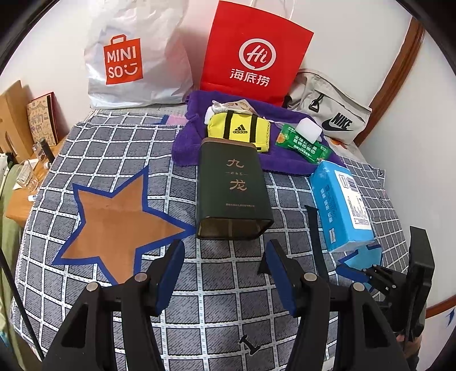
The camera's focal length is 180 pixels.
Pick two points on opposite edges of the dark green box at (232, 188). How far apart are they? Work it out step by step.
Physical size ≈ 7.7 cm
Endpoints: (197, 188), (266, 189)
Size in the image = √((266 - 197)² + (189 - 188)²) = 69 px
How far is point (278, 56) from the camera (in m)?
0.295
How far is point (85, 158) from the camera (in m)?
0.227
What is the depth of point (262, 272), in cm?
20.7
